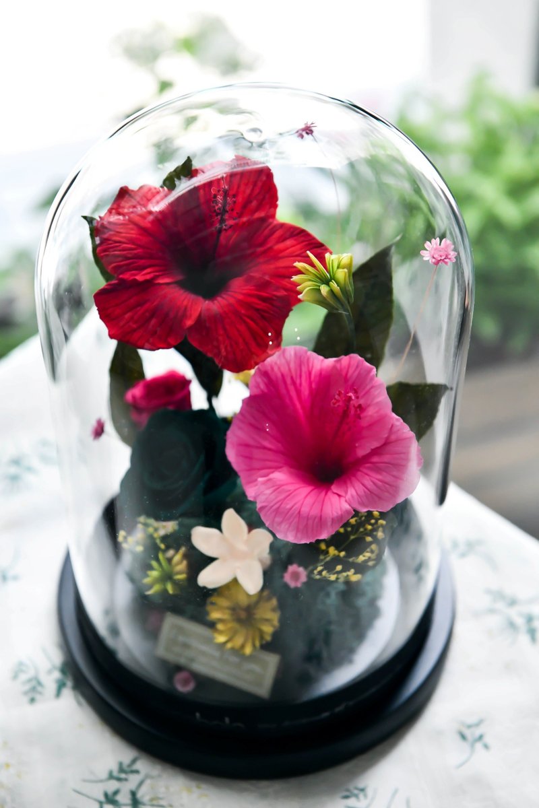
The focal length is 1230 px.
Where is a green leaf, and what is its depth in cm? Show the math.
Pixel: (364, 314)
Endpoints: (339, 355), (391, 244)
Apparent size = √((391 - 339)² + (355 - 244)²) = 123 px
True size ≈ 4.7 cm
Depth = focal length · true size / apparent size = 1230 · 4.7 / 123 = 47.0 cm
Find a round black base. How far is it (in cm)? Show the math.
Pixel: (239, 746)
Endpoints: (87, 700), (424, 703)
Apparent size = √((424 - 87)² + (703 - 700)²) = 337 px
True size ≈ 13.5 cm
Depth = focal length · true size / apparent size = 1230 · 13.5 / 337 = 49.3 cm
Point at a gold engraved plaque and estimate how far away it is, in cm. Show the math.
Pixel: (215, 657)
Endpoints: (160, 633), (271, 681)
Apparent size = √((271 - 160)² + (681 - 633)²) = 121 px
True size ≈ 4.8 cm
Depth = focal length · true size / apparent size = 1230 · 4.8 / 121 = 48.8 cm
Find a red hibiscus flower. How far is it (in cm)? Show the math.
Pixel: (202, 265)
Endpoints: (96, 294), (327, 247)
Apparent size = √((327 - 96)² + (294 - 247)²) = 236 px
True size ≈ 8.7 cm
Depth = focal length · true size / apparent size = 1230 · 8.7 / 236 = 45.3 cm
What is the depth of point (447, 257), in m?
0.48
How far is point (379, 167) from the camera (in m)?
0.50
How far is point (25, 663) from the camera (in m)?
0.53
